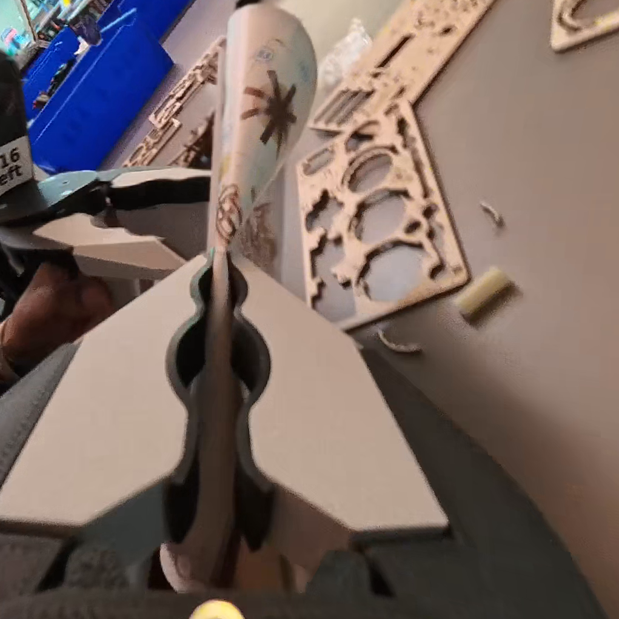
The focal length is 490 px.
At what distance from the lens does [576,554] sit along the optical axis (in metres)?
0.18

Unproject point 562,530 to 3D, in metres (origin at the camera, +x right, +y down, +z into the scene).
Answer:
(0.080, 0.072, 0.183)

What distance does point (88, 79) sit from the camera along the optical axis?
72.2 cm

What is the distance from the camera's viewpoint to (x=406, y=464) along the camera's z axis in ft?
0.25

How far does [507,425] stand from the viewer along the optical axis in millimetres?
209

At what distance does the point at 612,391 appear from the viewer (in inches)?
7.74

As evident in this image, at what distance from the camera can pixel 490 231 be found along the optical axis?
0.856 feet

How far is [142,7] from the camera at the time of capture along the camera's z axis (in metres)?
0.96

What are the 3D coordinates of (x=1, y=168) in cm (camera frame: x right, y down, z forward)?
(-18.7, -8.6, 26.2)

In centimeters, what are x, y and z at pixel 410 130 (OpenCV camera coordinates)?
(5.9, -11.6, 32.8)

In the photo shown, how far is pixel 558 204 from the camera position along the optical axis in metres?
0.25

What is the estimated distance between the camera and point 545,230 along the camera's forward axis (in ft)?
0.80

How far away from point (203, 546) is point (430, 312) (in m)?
0.17
